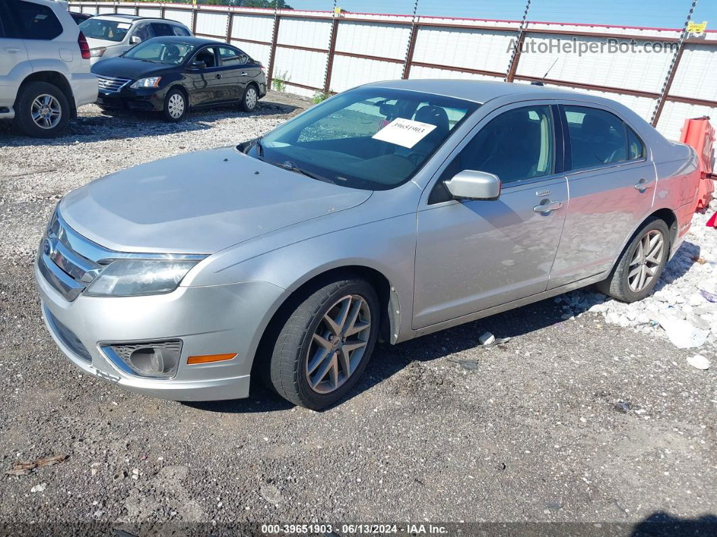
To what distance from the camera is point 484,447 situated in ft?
10.7

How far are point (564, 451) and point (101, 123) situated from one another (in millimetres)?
9880

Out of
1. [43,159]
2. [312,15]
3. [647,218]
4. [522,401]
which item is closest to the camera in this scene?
[522,401]

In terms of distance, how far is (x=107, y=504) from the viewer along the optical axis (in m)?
2.57

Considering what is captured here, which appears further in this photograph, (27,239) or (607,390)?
(27,239)

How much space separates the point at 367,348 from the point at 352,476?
0.78 meters

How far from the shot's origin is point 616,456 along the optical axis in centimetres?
333

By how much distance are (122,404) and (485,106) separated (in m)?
2.78

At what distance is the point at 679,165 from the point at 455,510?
3.79 m

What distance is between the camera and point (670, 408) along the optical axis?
3859 mm

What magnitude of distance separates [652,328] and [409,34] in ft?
40.6

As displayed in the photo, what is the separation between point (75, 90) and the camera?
30.1 feet

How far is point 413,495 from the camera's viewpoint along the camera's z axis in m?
2.85

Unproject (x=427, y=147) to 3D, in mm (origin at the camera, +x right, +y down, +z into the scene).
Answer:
(415, -731, 3662)

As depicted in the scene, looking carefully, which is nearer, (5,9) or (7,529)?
(7,529)

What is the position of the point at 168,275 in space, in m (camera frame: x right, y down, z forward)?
(-0.86, 0.03, 2.75)

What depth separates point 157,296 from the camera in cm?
273

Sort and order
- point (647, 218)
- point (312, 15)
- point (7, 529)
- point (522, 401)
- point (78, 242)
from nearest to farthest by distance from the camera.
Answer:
1. point (7, 529)
2. point (78, 242)
3. point (522, 401)
4. point (647, 218)
5. point (312, 15)

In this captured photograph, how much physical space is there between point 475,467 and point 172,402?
1.65 metres

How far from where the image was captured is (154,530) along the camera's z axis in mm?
2484

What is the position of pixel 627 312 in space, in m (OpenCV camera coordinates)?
(2.29, 0.37, 5.14)

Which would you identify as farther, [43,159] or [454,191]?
[43,159]

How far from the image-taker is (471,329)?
180 inches
